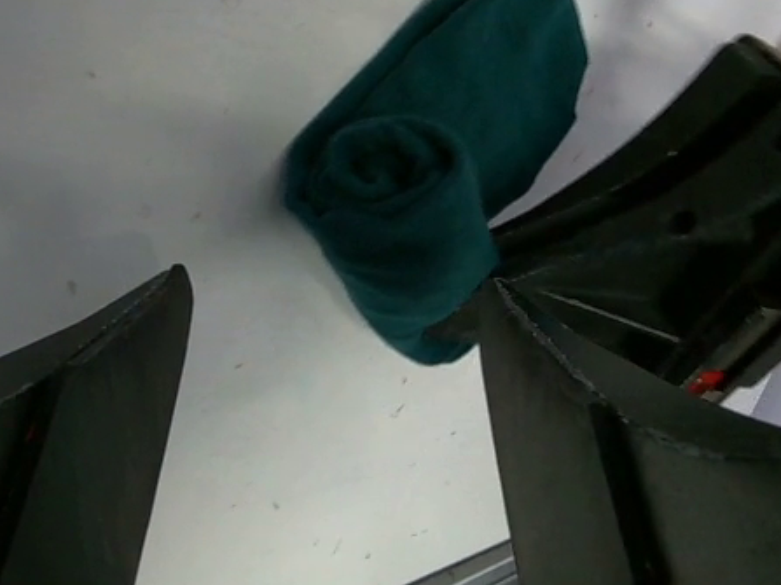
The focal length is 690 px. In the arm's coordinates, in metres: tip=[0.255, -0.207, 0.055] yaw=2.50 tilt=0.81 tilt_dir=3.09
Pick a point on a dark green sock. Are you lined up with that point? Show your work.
Dark green sock: at (420, 107)
Where the gripper would land, going straight down: (222, 213)
Gap right in the image ≈ 0.063 m
Gap up in the image ≈ 0.019 m
Image right, in the arm's axes = (cos(yaw), sin(yaw)) = (cos(2.50), sin(2.50)) = (-0.801, 0.598)
Image up, in the arm's axes = (-sin(yaw), cos(yaw)) = (-0.598, -0.801)
Move = gap right × image right + gap up × image up = 0.063 × (-0.801, 0.598) + 0.019 × (-0.598, -0.801) = (-0.062, 0.022) m
Goal = tip + move = (0.255, -0.207) + (-0.062, 0.022) = (0.193, -0.185) m
Length of the move = √((-0.062)² + 0.022²) = 0.066 m
Lined up (within 0.02 m)? 0.066 ≥ 0.02, so no
